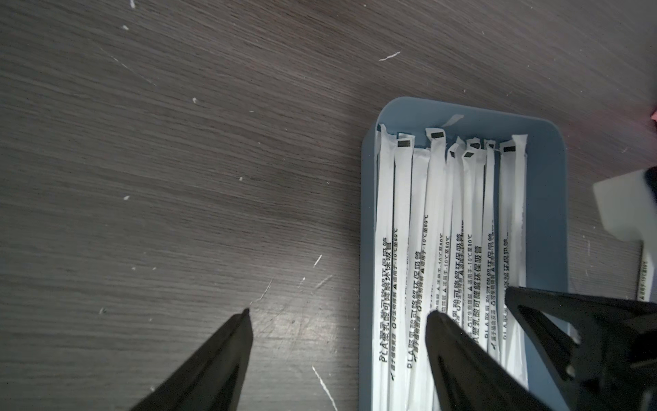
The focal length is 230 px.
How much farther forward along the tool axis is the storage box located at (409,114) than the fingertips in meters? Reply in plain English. Still 0.125 meters.
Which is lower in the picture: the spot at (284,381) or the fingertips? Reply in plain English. In the picture, the spot at (284,381) appears lower than the fingertips.
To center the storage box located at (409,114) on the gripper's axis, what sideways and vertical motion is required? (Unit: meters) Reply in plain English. You'd move 0.060 meters to the right and 0.062 meters up.
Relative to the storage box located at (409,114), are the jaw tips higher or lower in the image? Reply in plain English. The jaw tips are lower in the image.
